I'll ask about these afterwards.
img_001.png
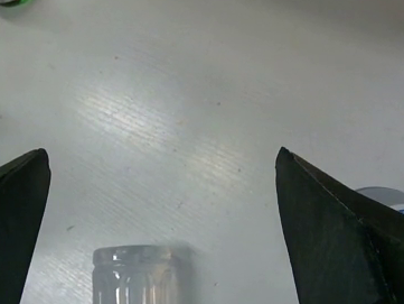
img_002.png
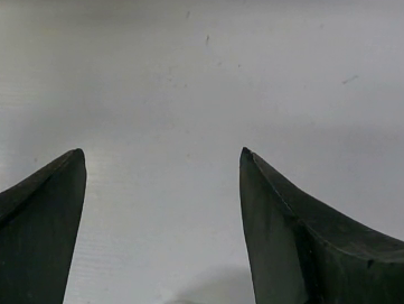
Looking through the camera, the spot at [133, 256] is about 40.6 cm away.
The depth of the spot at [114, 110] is 43.4 cm.
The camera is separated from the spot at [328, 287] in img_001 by 10.2 cm.
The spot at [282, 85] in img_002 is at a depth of 44.5 cm.
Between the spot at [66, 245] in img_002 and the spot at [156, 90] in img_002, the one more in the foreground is the spot at [66, 245] in img_002.
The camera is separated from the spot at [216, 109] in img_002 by 43.7 cm.
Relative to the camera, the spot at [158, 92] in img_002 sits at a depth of 43.9 cm.
